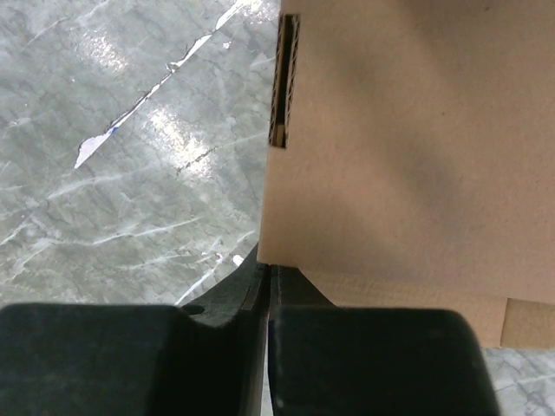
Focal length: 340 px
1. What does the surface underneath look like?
It is a shiny grey surface with white, marble-like veins.
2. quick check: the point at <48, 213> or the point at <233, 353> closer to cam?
point at <233, 353>
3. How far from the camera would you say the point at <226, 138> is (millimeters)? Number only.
152
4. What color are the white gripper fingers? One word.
Black
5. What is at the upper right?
It is a brown cardboard box with a slot near its edge.
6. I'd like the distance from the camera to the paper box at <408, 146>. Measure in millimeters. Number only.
89
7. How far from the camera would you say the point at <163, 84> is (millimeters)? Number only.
150
